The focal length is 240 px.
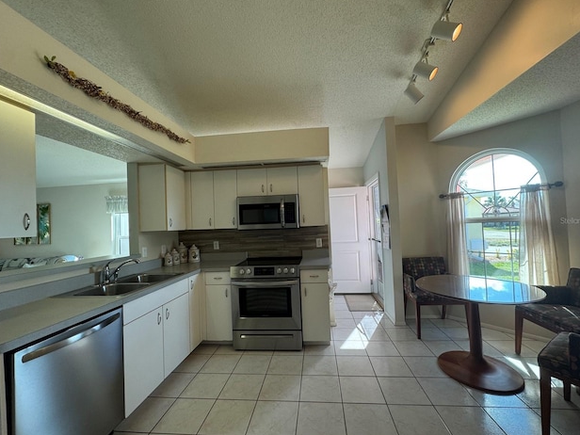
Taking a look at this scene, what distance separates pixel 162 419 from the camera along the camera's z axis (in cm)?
163

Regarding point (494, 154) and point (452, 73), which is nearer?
point (452, 73)

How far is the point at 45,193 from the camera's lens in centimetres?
218

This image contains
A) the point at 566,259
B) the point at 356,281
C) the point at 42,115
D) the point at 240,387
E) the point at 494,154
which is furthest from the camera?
the point at 356,281

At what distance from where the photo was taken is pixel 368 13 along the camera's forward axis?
1.58 metres

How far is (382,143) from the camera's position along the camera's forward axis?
3.15 meters

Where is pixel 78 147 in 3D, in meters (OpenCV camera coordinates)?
(-1.80, -0.60, 2.07)

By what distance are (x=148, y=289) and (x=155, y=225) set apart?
1.05 m

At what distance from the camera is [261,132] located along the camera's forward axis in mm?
2718

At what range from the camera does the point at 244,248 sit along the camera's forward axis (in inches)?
126

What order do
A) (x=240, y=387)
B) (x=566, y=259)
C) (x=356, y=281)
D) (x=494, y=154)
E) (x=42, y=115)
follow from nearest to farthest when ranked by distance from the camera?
(x=42, y=115) → (x=240, y=387) → (x=566, y=259) → (x=494, y=154) → (x=356, y=281)

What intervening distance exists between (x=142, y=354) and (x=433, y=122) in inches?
153

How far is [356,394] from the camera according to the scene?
1.78 m

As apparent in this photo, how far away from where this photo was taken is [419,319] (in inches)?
101

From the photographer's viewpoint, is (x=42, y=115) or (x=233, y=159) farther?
(x=233, y=159)

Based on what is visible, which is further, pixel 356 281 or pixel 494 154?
pixel 356 281

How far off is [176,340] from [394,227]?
2.62 metres

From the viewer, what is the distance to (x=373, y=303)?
12.6 feet

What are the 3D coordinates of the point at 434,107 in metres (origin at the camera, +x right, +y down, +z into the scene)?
(1.80, -1.36, 2.93)

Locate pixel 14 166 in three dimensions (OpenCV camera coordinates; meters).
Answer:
(-1.50, -0.28, 1.33)

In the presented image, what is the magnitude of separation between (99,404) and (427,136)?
411 centimetres

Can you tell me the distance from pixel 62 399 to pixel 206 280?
1.46 m

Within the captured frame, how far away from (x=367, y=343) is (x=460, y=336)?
1.06m
